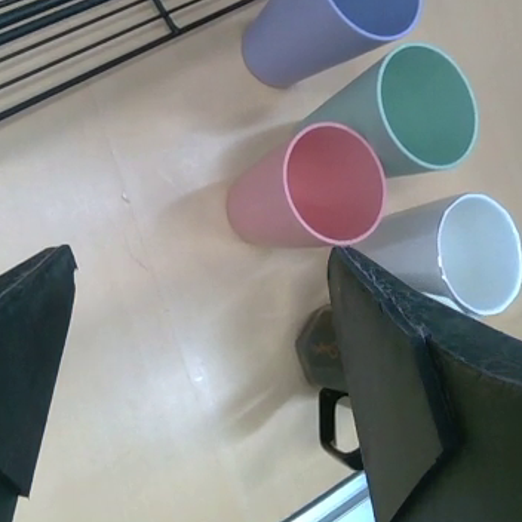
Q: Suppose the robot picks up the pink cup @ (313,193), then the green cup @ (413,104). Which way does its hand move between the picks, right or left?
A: right
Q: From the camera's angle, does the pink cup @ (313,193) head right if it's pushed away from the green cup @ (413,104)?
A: no
